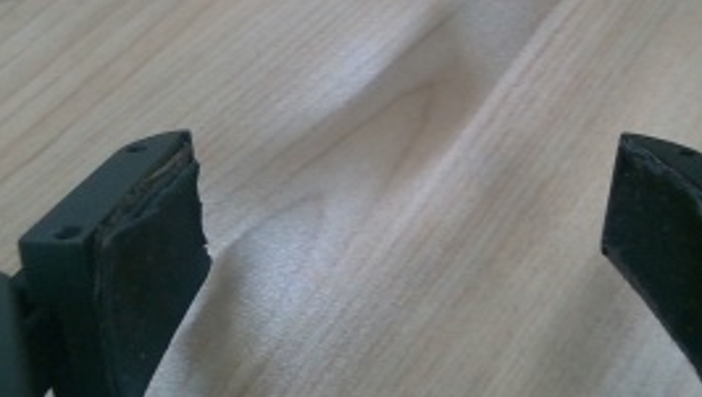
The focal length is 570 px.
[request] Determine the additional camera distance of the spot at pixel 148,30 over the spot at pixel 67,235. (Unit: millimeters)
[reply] 75
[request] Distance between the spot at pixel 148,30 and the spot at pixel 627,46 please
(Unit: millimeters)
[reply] 124
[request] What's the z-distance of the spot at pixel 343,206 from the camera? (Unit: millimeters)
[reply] 127
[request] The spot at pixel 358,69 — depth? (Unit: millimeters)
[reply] 142
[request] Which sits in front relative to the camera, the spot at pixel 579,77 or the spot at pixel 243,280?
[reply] spot at pixel 243,280
